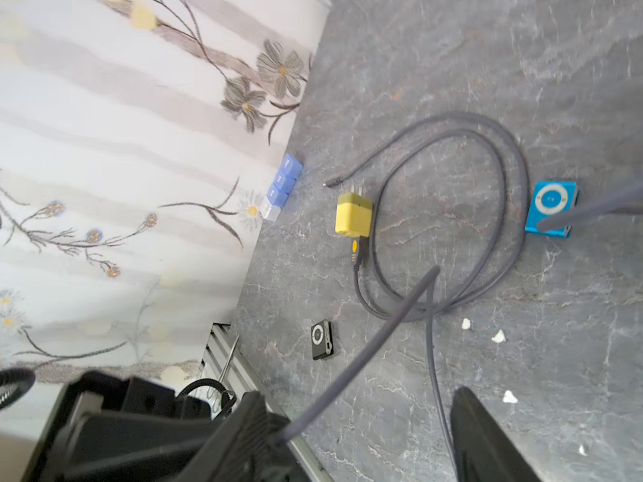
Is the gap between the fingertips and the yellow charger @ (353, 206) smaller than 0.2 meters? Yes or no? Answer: No.
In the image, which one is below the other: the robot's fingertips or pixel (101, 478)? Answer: Pixel (101, 478).
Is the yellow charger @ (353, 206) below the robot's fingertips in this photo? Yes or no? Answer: No.
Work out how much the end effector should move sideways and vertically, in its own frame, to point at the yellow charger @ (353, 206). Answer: 0.001 meters to the left, 0.064 meters down.
